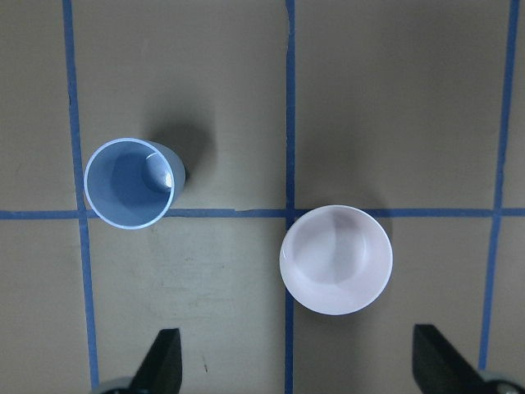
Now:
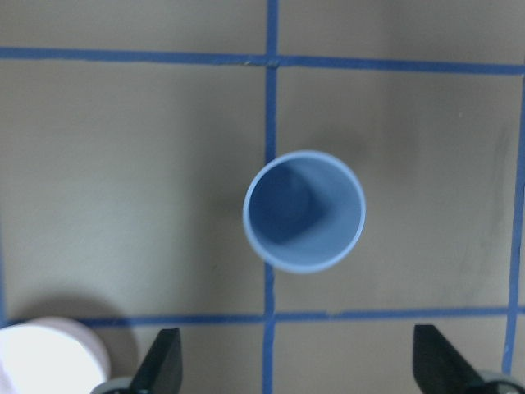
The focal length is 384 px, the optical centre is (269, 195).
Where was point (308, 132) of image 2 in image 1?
out of view
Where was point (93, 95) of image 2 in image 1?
out of view
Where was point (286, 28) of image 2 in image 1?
out of view
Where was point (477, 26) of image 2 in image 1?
out of view
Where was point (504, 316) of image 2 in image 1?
out of view
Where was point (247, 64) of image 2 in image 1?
out of view
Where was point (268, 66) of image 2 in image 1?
out of view
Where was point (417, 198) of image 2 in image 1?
out of view
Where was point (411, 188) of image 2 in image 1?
out of view
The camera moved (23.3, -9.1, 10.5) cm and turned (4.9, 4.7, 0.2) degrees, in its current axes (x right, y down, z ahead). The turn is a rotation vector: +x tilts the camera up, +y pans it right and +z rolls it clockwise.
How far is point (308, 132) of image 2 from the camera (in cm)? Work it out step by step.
Same point in image 1: out of view, so can't triangulate
Depth ~ 34.3 cm
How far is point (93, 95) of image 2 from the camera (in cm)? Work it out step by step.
Same point in image 1: out of view, so can't triangulate
Depth ~ 32.3 cm
